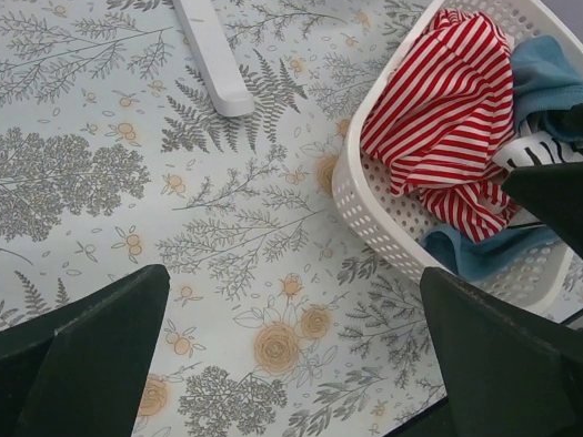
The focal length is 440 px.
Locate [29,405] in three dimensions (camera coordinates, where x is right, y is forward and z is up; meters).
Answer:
(-0.045, 0.075, -0.032)

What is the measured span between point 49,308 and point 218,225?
0.140 metres

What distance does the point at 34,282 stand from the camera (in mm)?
313

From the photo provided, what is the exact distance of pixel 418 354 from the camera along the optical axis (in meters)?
0.410

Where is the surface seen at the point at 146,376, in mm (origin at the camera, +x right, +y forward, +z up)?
(-44, 132, -48)

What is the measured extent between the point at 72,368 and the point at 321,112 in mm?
386

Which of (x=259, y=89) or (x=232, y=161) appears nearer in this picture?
(x=232, y=161)

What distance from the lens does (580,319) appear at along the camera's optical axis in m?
0.498

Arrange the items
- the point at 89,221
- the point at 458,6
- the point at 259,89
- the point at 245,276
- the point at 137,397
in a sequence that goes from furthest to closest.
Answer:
1. the point at 458,6
2. the point at 259,89
3. the point at 245,276
4. the point at 89,221
5. the point at 137,397

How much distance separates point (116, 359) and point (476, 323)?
0.295ft

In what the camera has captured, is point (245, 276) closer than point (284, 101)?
Yes

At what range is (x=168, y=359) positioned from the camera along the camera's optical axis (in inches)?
13.05

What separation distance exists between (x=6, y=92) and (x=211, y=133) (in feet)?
0.529

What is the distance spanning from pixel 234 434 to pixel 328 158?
10.20 inches

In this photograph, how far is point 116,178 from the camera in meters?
0.353

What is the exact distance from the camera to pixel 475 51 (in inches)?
13.60

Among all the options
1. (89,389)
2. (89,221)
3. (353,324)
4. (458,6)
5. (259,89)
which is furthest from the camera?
(458,6)

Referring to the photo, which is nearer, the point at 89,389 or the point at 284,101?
the point at 89,389

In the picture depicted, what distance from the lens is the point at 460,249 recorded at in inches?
16.13

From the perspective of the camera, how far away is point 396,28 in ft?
1.676

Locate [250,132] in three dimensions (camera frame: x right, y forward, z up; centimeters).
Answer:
(-3.8, 40.7, 8.0)

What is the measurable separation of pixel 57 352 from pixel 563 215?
0.622 ft

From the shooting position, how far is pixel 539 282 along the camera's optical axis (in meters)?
0.388
